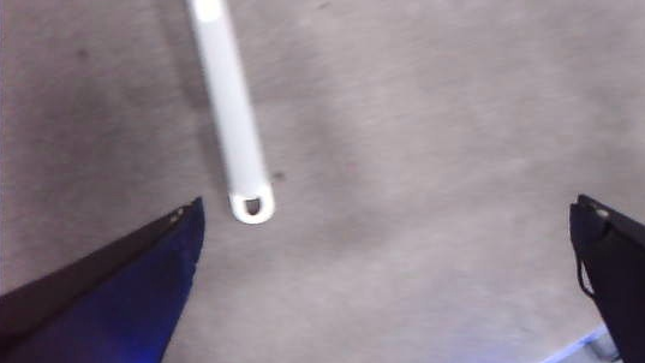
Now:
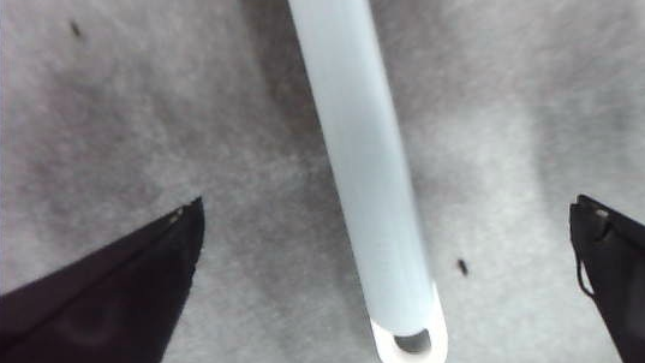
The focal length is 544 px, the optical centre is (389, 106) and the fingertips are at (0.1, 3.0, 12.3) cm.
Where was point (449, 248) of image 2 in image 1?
[274, 166]
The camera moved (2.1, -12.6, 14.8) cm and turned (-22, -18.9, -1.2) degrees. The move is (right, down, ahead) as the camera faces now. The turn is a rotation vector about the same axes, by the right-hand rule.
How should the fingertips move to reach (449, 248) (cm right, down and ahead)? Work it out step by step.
In image 1: (274, 166)
Lens distortion: small
Corrected for the turn = (274, 166) rotated by (22, 18.9, 1.2) degrees = (458, -49)
Disparity in y = -49 − 248 = -297 px
Pixels from centre = -49 − 106 = -155 px
Depth = (focal length × move down − pixels from centre × move ahead) ÷ disparity = (544 × (-12.6) − (-155) × 14.8) ÷ (-297) = (-6854.4 − (-2294)) ÷ (-297) = -4560.4 ÷ (-297) = 15.4 cm
Right of the camera = (x − centre x) × depth ÷ focal length = (449 − 389) × 15.4 ÷ 544 = 1.7 cm
Down from the camera = (y − centre y) × depth ÷ focal length = (248 − 106) × 15.4 ÷ 544 = 4.0 cm
Offset = (right, down, depth) − fingertips = (1.7, 4.0, 15.4) − (0.1, 3.0, 12.3) = (1.6, 1.0, 3.1) cm
Between the fingers? no
